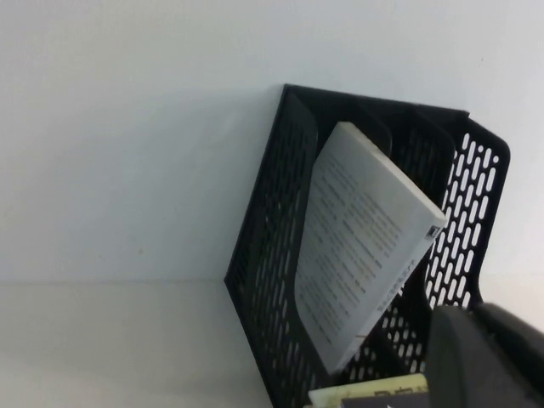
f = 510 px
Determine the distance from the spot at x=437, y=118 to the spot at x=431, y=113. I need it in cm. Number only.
1.2

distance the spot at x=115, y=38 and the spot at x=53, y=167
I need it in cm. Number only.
14.6

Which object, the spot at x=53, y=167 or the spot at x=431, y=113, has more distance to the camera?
spot at x=431, y=113

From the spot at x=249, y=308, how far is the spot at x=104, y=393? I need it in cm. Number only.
17.9

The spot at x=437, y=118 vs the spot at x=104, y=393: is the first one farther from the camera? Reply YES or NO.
YES

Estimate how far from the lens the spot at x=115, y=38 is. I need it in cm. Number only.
47.0

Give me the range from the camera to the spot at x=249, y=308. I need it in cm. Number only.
59.7

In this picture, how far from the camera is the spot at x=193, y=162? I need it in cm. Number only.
56.7

